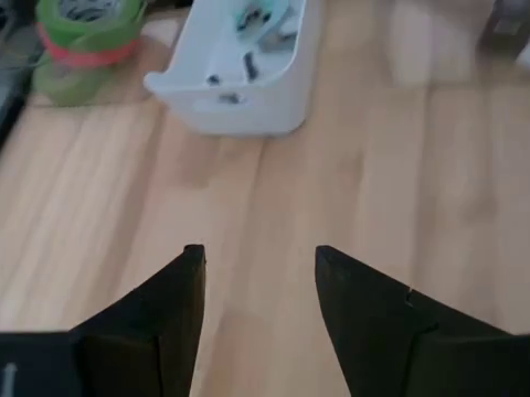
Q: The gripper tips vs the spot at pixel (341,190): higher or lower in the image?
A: lower
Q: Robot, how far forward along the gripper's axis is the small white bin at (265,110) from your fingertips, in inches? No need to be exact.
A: 8
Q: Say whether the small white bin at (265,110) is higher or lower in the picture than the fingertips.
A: higher
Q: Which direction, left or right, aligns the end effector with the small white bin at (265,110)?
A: right
